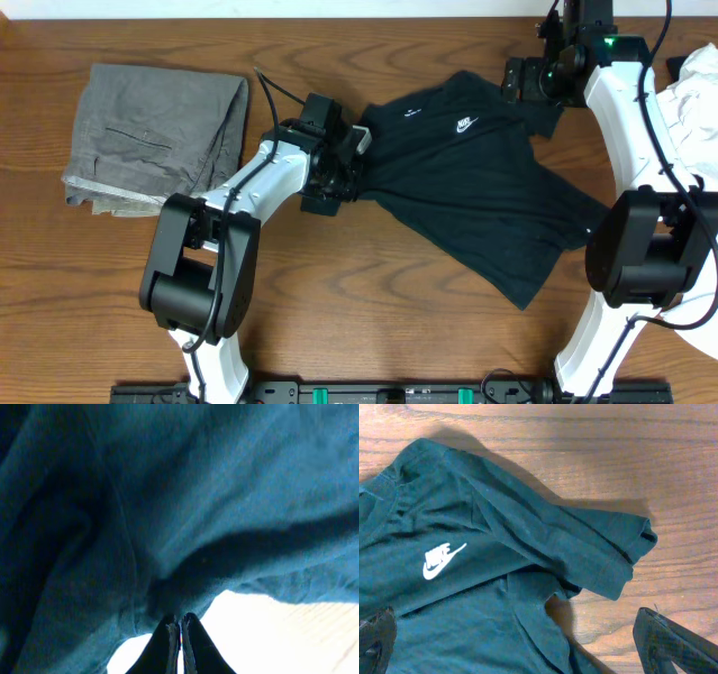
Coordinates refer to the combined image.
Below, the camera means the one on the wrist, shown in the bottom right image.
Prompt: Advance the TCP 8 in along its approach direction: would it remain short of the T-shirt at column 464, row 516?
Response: Nope.

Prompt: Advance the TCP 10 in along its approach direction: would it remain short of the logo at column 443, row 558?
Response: Nope.

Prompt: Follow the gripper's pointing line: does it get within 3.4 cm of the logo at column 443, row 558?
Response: Nope.

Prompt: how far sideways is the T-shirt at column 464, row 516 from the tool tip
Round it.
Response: Left 0.05 m.

